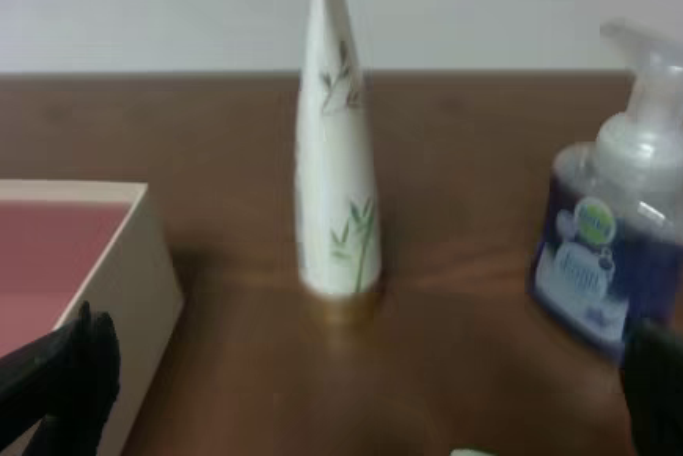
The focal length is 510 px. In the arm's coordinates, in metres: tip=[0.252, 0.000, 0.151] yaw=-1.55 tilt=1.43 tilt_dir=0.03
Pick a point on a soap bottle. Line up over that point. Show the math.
Soap bottle: pixel (630, 214)
Where the gripper would land: below the picture
Gap right in the picture: about 0.116 m
Gap up in the picture: about 0.127 m
Picture right, in the arm's axes = (cos(yaw), sin(yaw)) = (cos(-1.55), sin(-1.55)) = (0.021, -1.000)
Picture up, in the arm's axes = (-sin(yaw), cos(yaw)) = (1.000, 0.021)
Move = gap right * picture right + gap up * picture up = 0.116 * (0.021, -1.000) + 0.127 * (1.000, 0.021) = (0.129, -0.113) m
Target = tip + move = (0.252, 0.000) + (0.129, -0.113) = (0.381, -0.113) m
Length of the move = sqrt(0.129^2 + (-0.113)^2) = 0.171 m
Lined up before the move (within 0.02 m)? 0.171 >= 0.02, so no
